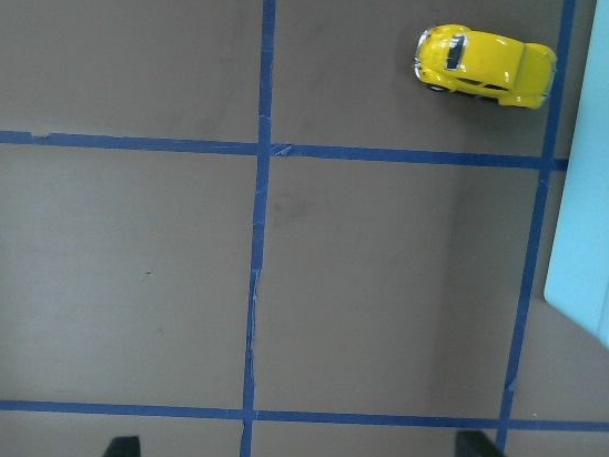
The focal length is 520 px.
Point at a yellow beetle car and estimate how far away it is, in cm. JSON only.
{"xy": [506, 70], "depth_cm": 37.8}
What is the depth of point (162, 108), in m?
0.42
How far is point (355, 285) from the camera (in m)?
0.45
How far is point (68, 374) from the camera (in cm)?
46.6
